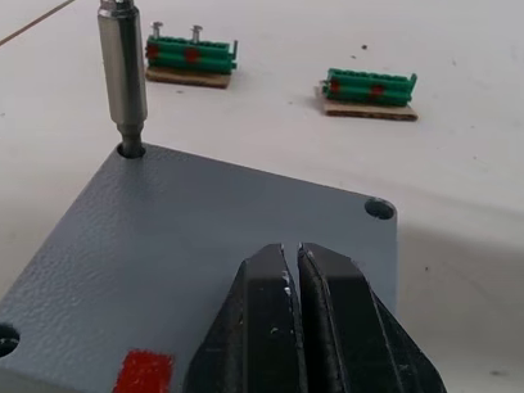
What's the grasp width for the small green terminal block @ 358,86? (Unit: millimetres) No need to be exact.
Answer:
about 16 millimetres
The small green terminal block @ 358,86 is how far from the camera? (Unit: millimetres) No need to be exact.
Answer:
about 268 millimetres
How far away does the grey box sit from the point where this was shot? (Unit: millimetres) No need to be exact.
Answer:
about 107 millimetres
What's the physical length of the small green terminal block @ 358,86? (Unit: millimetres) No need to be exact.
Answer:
about 50 millimetres
